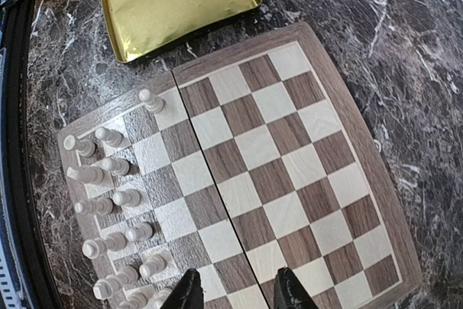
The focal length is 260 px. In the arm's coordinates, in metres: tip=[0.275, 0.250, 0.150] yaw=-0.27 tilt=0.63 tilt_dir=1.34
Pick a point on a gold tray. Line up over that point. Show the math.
Gold tray: at (166, 1)
Where the gripper would land: (243, 237)
Gap right in the image ≈ -0.091 m
Gap up in the image ≈ 0.261 m
Image right, in the arm's axes = (cos(yaw), sin(yaw)) = (cos(-0.27), sin(-0.27)) = (0.964, -0.267)
Image up, in the arm's axes = (-sin(yaw), cos(yaw)) = (0.267, 0.964)
Move = gap right × image right + gap up × image up = -0.091 × (0.964, -0.267) + 0.261 × (0.267, 0.964) = (-0.018, 0.276) m
New position = tip + move = (0.275, 0.250) + (-0.018, 0.276) = (0.257, 0.526) m
Distance to move = √((-0.018)² + 0.276²) = 0.277 m
Lined up before the move (within 0.02 m)? 0.277 ≥ 0.02, so no
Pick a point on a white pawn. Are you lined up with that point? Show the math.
White pawn: at (72, 143)
Where the gripper would land: (243, 237)
Gap right in the image ≈ -0.148 m
Gap up in the image ≈ 0.074 m
Image right, in the arm's axes = (cos(yaw), sin(yaw)) = (cos(-0.27), sin(-0.27)) = (0.964, -0.267)
Image up, in the arm's axes = (-sin(yaw), cos(yaw)) = (0.267, 0.964)
Move = gap right × image right + gap up × image up = -0.148 × (0.964, -0.267) + 0.074 × (0.267, 0.964) = (-0.123, 0.111) m
New position = tip + move = (0.275, 0.250) + (-0.123, 0.111) = (0.152, 0.361) m
Distance to move = √((-0.123)² + 0.111²) = 0.166 m
Lined up (within 0.02 m)? 0.166 ≥ 0.02, so no
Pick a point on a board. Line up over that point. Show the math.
Board: at (258, 171)
Where the gripper would land: (243, 237)
Gap right in the image ≈ 0.013 m
Gap up in the image ≈ 0.054 m
Image right, in the arm's axes = (cos(yaw), sin(yaw)) = (cos(-0.27), sin(-0.27)) = (0.964, -0.267)
Image up, in the arm's axes = (-sin(yaw), cos(yaw)) = (0.267, 0.964)
Move = gap right × image right + gap up × image up = 0.013 × (0.964, -0.267) + 0.054 × (0.267, 0.964) = (0.027, 0.049) m
New position = tip + move = (0.275, 0.250) + (0.027, 0.049) = (0.302, 0.299) m
Distance to move = √(0.027² + 0.049²) = 0.056 m
Lined up before the move (within 0.02 m)? 0.056 ≥ 0.02, so no
